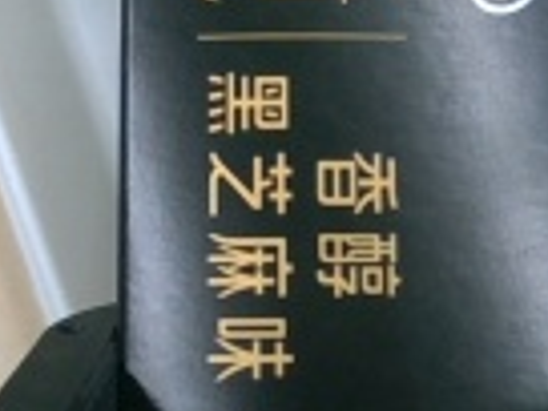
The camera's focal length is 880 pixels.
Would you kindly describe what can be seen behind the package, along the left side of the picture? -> A blurry, pale grey background
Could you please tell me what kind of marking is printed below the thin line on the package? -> Gold Chinese characters
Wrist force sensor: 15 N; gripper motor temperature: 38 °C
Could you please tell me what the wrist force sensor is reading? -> The wrist force sensor is reading 15 N.
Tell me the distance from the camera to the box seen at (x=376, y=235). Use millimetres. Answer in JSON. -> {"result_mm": 90}
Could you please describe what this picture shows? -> A close-up of a dark package with sideways gold Chinese text describing a rich black sesame flavour, with a black object at the lower left.
